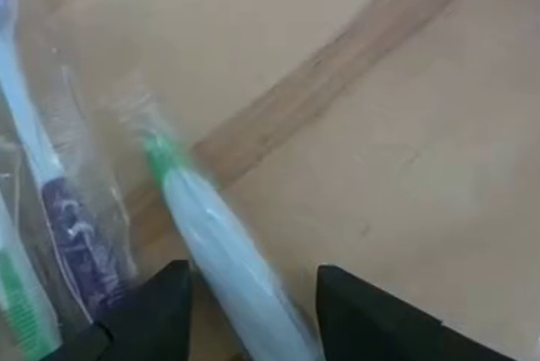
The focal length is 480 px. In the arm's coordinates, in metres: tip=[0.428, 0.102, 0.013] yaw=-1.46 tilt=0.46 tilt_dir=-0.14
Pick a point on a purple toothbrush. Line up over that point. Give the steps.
Purple toothbrush: pixel (28, 107)
Going straight down, the gripper lands at: (254, 283)
Gap right in the image ≈ -0.049 m
Gap up in the image ≈ 0.038 m
Image right, in the arm's axes = (cos(yaw), sin(yaw)) = (cos(-1.46), sin(-1.46)) = (0.111, -0.994)
Image up, in the arm's axes = (-sin(yaw), cos(yaw)) = (0.994, 0.111)
Move = gap right × image right + gap up × image up = -0.049 × (0.111, -0.994) + 0.038 × (0.994, 0.111) = (0.032, 0.053) m
New position = tip + move = (0.428, 0.102) + (0.032, 0.053) = (0.460, 0.155) m
Distance to move = √(0.032² + 0.053²) = 0.062 m
Lined up before the move (within 0.02 m)? 0.062 ≥ 0.02, so no
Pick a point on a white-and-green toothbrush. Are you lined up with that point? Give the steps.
White-and-green toothbrush: pixel (221, 247)
Going straight down, the gripper lands at: (254, 283)
Gap right in the image ≈ -0.009 m
Gap up in the image ≈ 0.008 m
Image right, in the arm's axes = (cos(yaw), sin(yaw)) = (cos(-1.46), sin(-1.46)) = (0.111, -0.994)
Image up, in the arm's axes = (-sin(yaw), cos(yaw)) = (0.994, 0.111)
Move = gap right × image right + gap up × image up = -0.009 × (0.111, -0.994) + 0.008 × (0.994, 0.111) = (0.007, 0.010) m
New position = tip + move = (0.428, 0.102) + (0.007, 0.010) = (0.435, 0.112) m
Distance to move = √(0.007² + 0.010²) = 0.012 m
Lined up (within 0.02 m)? 0.012 < 0.02, so yes
